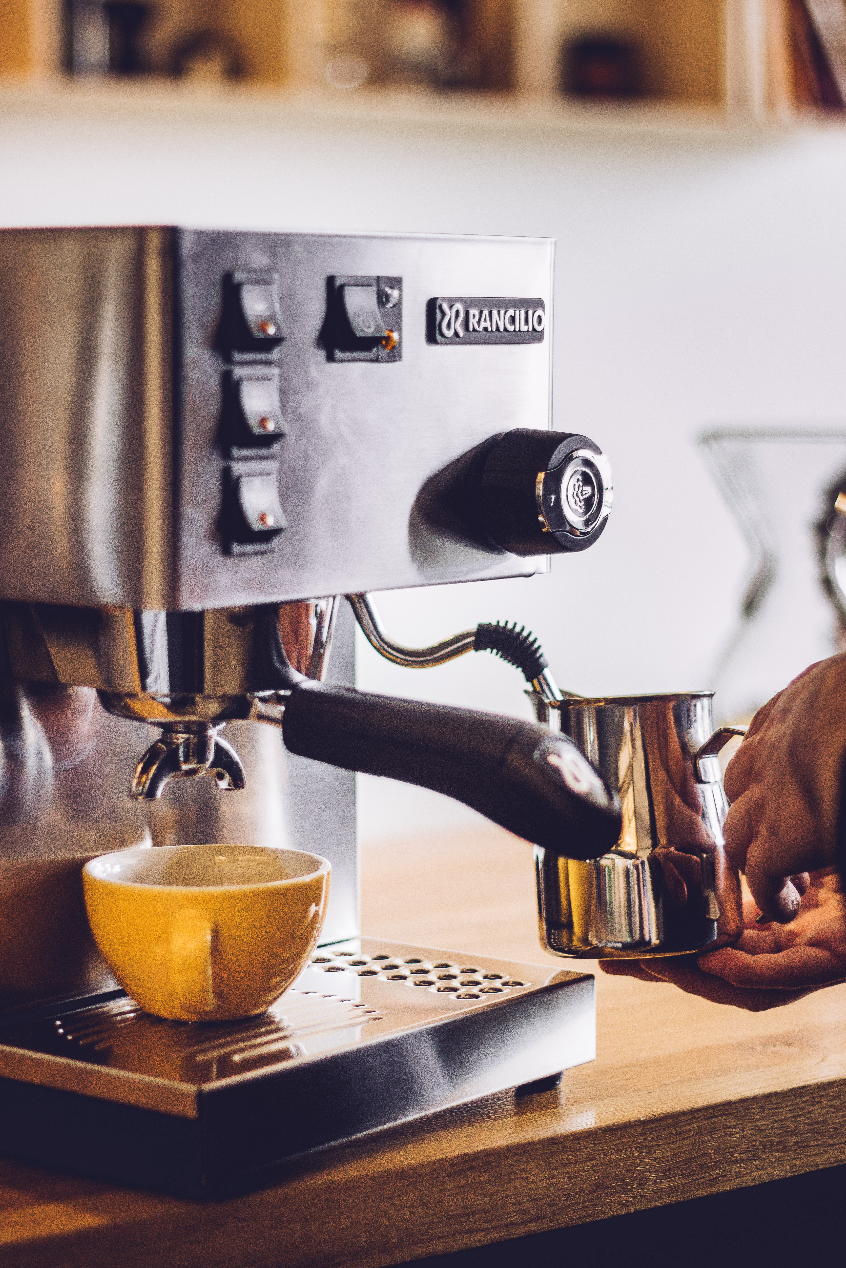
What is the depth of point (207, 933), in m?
1.06
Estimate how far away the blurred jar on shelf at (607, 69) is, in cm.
282.9
